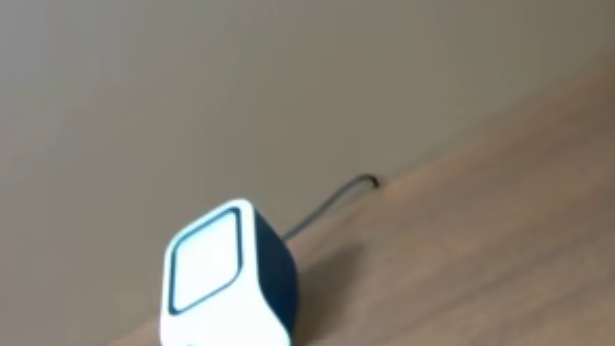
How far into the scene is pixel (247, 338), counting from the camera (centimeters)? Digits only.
49
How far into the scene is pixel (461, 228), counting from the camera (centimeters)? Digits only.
49
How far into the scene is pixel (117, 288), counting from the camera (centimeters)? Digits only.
73
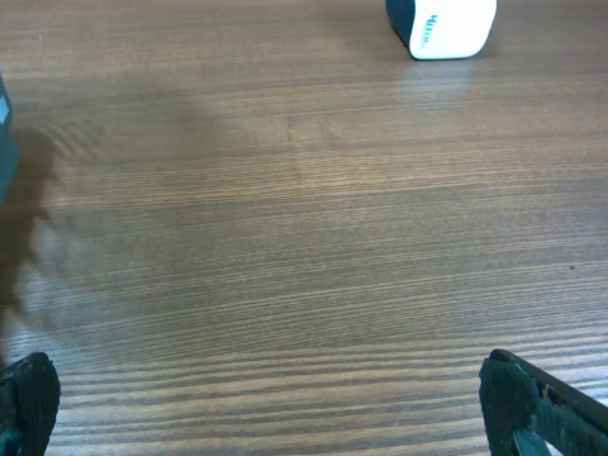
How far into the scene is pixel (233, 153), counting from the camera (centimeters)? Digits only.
34
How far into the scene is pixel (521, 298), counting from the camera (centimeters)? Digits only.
28
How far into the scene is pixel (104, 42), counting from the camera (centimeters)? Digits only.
44
